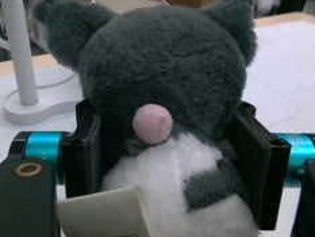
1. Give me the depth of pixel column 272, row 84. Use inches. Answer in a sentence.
From where the picture was taken, pixel column 272, row 84 is about 17.6 inches away.
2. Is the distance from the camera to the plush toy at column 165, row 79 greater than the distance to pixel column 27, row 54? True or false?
False.
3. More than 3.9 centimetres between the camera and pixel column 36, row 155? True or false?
True.
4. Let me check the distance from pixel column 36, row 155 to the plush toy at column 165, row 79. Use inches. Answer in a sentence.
From pixel column 36, row 155 to the plush toy at column 165, row 79 it is 1.6 inches.
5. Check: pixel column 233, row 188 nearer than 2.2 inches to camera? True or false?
False.
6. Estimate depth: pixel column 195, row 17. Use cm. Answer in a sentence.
In camera coordinates, pixel column 195, row 17 has a depth of 8.7 centimetres.
